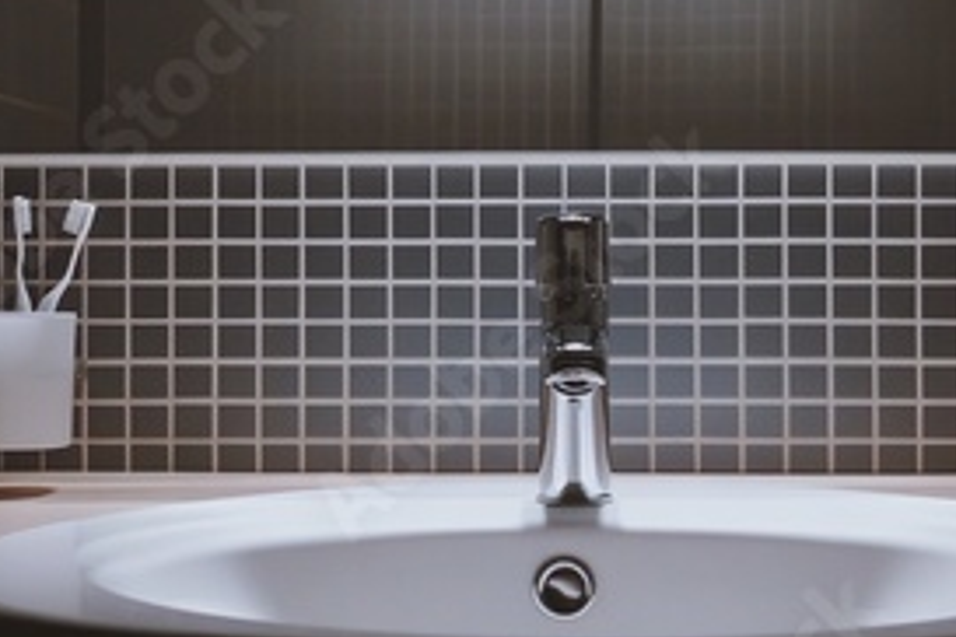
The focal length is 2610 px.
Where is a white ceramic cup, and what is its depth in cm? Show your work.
Position in the image: (26, 379)
Opposite edges: (22, 446), (26, 313)
Size in pixels = √((26 − 22)² + (446 − 313)²) = 133 px
Physical size ≈ 8.2 cm
Distance = focal length × physical size / size in pixels = 2610 × 8.2 / 133 = 160.9 cm
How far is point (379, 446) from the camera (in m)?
1.690
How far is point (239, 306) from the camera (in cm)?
169.8
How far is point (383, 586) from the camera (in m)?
1.509
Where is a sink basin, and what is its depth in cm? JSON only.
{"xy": [583, 572], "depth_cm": 150.5}
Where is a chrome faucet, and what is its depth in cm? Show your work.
Position in the image: (572, 362)
Opposite edges: (572, 215), (572, 505)
Size in pixels = 505 − 215 = 290 px
Physical size ≈ 17.4 cm
Distance = focal length × physical size / size in pixels = 2610 × 17.4 / 290 = 156.6 cm
